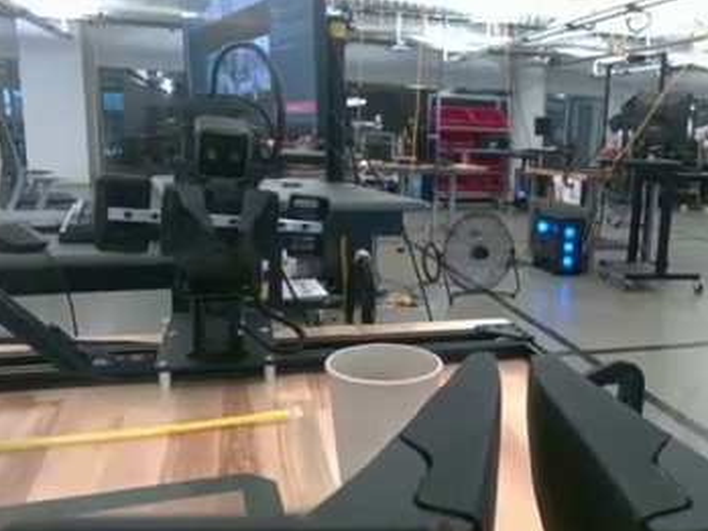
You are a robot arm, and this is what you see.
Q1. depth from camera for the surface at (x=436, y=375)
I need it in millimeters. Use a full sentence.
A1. The image puts the surface at (x=436, y=375) at a depth of 441 millimeters.

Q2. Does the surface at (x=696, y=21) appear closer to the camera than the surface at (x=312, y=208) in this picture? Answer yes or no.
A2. No.

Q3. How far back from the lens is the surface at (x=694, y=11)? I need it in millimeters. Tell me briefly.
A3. The surface at (x=694, y=11) is at a depth of 5165 millimeters.

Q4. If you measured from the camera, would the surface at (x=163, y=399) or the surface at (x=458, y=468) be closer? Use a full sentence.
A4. Between the surface at (x=163, y=399) and the surface at (x=458, y=468), the one more in the foreground is the surface at (x=458, y=468).

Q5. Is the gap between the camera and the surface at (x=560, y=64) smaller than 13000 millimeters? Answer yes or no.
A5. Yes.

